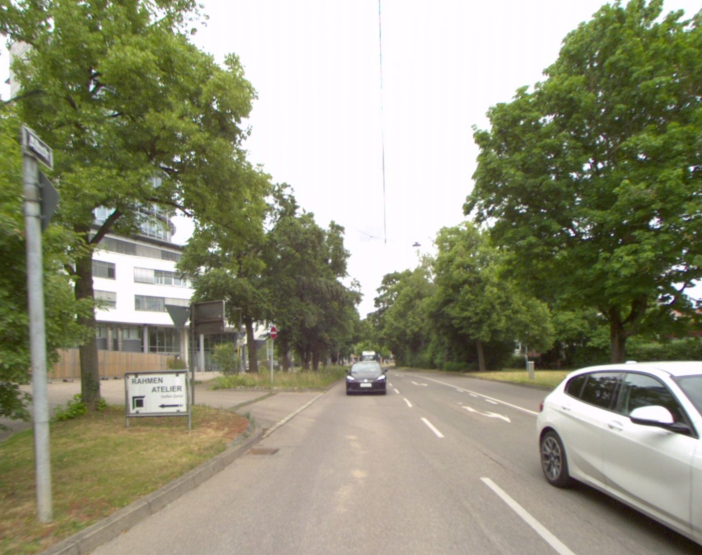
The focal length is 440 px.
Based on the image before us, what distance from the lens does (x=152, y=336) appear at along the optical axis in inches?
2728

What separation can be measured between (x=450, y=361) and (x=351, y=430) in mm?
38879

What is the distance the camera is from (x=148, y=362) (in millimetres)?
38157

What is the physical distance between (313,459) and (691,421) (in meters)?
5.16

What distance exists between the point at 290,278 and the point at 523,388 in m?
14.0

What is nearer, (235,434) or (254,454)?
(254,454)

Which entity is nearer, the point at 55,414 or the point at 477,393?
the point at 55,414

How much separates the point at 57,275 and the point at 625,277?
16.0 m

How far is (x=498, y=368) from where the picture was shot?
4110cm

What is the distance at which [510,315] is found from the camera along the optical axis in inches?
1429

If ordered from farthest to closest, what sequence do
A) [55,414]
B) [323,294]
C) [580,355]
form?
1. [580,355]
2. [323,294]
3. [55,414]

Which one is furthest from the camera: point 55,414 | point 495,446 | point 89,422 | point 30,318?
point 89,422

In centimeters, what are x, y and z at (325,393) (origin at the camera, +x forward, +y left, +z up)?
(2085, 124, -560)

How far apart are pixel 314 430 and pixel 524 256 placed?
1389 cm

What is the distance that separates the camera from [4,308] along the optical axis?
419cm

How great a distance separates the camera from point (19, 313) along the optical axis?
380 centimetres

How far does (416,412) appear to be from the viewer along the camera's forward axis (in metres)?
13.4

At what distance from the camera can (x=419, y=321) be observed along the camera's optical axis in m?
56.7

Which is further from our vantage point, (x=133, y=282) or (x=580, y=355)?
(x=133, y=282)

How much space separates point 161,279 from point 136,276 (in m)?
3.10

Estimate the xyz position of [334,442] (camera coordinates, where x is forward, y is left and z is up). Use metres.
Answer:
(8.52, 0.34, -3.32)

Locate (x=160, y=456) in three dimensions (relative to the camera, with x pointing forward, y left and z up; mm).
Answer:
(6341, 2947, -2722)

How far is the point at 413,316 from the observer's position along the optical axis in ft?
189
